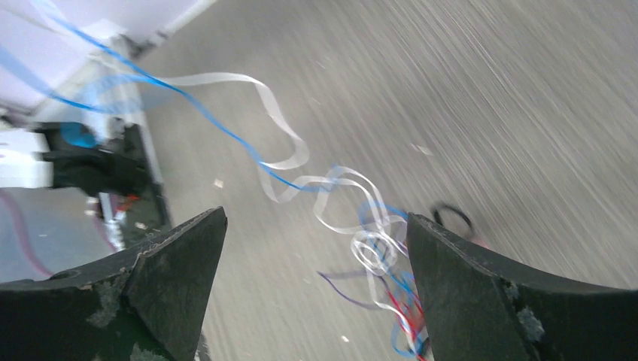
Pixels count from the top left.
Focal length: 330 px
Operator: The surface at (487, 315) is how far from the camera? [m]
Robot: Approximately 0.08m.
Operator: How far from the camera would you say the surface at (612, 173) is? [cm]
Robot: Approximately 32cm.
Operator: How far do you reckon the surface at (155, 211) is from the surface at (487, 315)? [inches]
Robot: Approximately 21in.
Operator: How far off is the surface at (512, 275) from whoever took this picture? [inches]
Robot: Approximately 3in.
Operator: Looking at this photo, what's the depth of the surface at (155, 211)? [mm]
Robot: Approximately 509mm.
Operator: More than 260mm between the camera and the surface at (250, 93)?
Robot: Yes.
